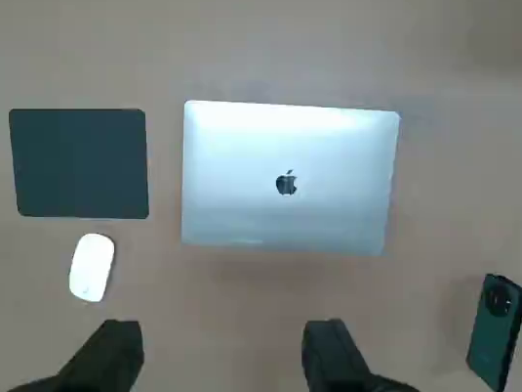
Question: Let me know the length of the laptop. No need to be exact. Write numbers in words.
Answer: thirty-one centimetres

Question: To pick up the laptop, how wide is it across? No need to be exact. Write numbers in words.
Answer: twenty-one centimetres

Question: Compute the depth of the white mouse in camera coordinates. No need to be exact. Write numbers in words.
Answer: fifty-eight centimetres

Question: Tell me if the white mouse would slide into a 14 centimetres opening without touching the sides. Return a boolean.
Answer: true

